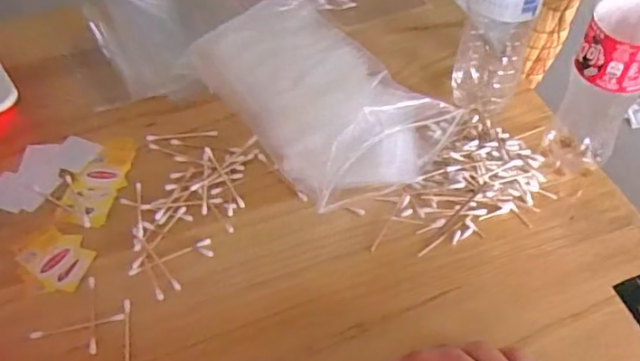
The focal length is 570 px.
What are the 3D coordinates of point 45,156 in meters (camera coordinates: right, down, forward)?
(-0.262, -0.022, 0.568)

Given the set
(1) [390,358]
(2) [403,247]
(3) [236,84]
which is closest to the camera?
(1) [390,358]

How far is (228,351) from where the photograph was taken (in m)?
0.439

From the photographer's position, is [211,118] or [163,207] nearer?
[163,207]

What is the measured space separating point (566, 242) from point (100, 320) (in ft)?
1.302

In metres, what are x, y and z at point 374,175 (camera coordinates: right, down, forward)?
(0.050, -0.004, 0.510)

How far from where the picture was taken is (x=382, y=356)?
0.429 metres

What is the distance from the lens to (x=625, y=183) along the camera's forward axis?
115.5 cm

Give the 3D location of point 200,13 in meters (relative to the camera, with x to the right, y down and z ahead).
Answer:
(-0.134, -0.189, 0.669)

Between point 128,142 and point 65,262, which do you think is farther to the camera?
point 128,142

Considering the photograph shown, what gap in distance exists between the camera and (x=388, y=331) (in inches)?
17.37

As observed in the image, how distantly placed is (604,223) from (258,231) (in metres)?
0.312

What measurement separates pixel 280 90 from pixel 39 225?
246mm

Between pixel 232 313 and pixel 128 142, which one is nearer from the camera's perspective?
pixel 232 313

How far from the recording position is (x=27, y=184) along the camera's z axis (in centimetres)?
55.1

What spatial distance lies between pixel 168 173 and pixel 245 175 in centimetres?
7.2

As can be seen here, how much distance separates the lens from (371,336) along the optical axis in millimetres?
440

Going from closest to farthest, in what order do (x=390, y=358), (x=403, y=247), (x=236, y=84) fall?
(x=390, y=358)
(x=403, y=247)
(x=236, y=84)

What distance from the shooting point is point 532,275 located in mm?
468

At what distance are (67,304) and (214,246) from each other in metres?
0.123

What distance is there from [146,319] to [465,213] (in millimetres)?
285

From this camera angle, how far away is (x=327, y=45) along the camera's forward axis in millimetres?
564

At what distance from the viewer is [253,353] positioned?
0.436 m
